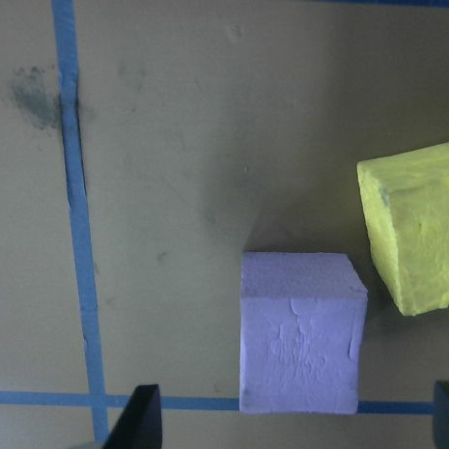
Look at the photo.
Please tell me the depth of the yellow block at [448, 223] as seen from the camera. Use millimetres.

Somewhere near 185 millimetres.

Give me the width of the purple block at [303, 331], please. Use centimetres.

That'd be about 5.5 centimetres.

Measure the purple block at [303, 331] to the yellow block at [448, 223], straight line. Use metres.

Around 0.078 metres, point to point.

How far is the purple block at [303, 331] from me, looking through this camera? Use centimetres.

Roughly 20.1 centimetres from the viewpoint.

